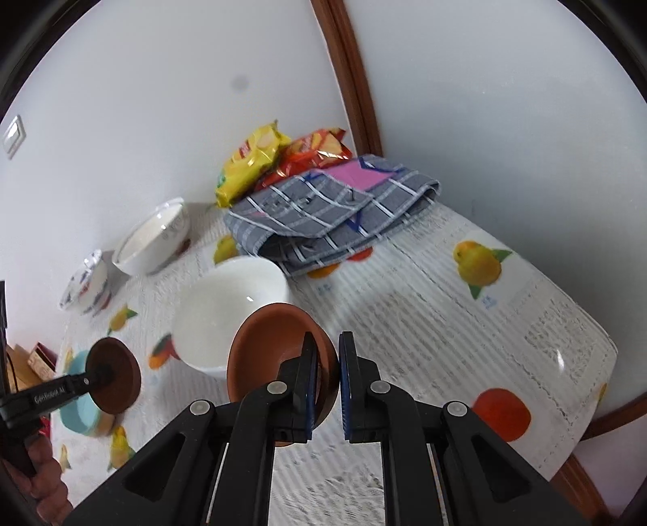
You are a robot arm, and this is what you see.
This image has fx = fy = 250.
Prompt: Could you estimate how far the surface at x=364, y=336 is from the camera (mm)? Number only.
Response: 219

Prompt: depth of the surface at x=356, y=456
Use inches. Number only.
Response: 5.9

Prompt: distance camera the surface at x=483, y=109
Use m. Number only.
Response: 0.259

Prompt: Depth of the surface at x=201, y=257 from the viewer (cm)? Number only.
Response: 37.1

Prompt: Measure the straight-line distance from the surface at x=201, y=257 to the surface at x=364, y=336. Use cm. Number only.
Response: 29.7

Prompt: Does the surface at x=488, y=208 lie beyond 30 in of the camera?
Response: no

